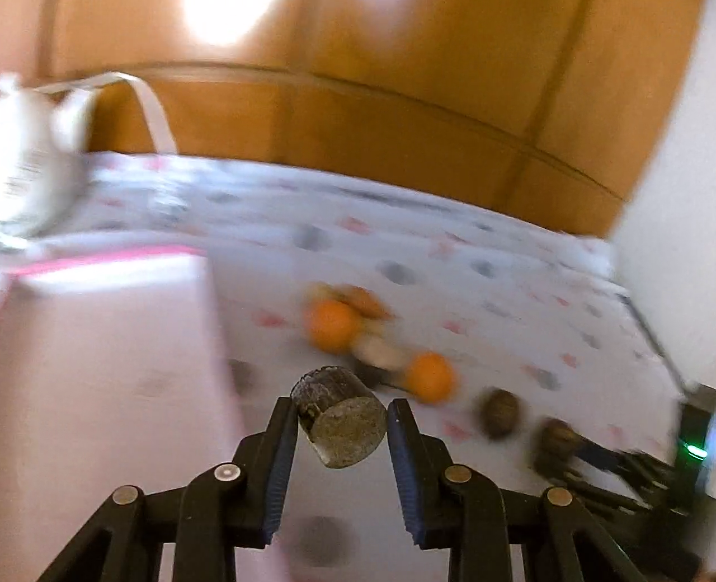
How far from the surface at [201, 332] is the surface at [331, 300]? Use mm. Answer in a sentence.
I get 101mm.
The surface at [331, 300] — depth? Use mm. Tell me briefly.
261mm, roughly.
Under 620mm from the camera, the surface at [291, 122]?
yes
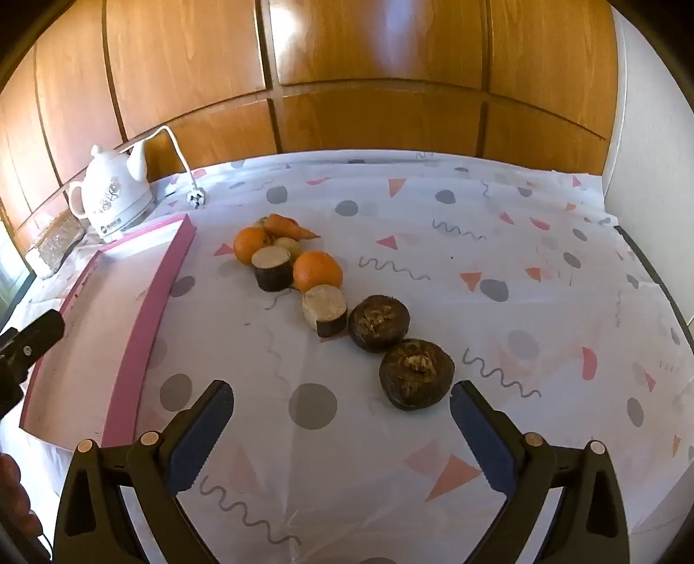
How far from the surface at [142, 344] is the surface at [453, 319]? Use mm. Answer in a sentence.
I get 251mm.
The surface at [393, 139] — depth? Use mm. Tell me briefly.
415mm, roughly.
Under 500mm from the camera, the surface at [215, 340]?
yes
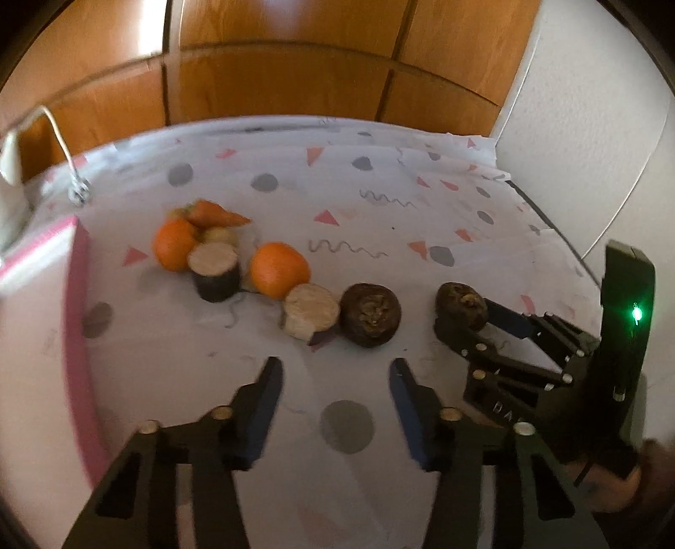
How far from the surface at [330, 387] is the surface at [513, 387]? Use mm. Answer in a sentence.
I get 102mm.
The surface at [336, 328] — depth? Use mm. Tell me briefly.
167mm, roughly.
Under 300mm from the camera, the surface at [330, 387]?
yes
